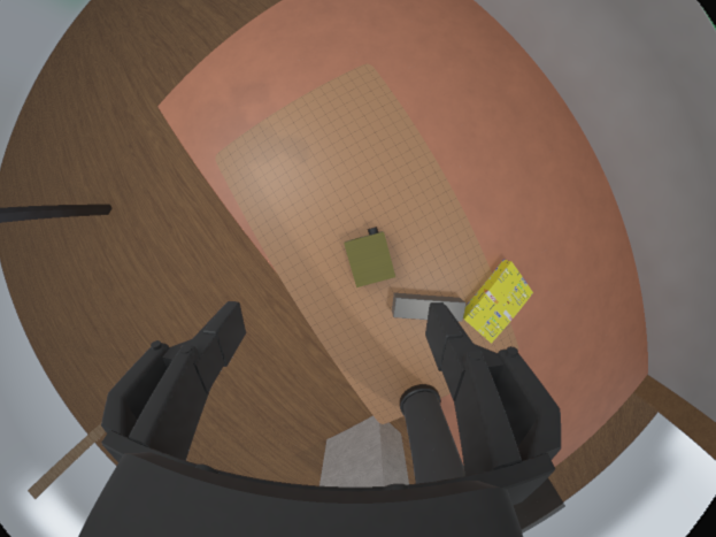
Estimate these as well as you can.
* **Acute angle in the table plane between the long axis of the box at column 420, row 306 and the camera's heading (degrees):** 88°
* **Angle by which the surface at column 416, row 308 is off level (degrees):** 0°
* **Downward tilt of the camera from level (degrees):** 80°
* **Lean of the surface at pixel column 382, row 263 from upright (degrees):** 90°
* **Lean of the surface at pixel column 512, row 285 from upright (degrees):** 74°
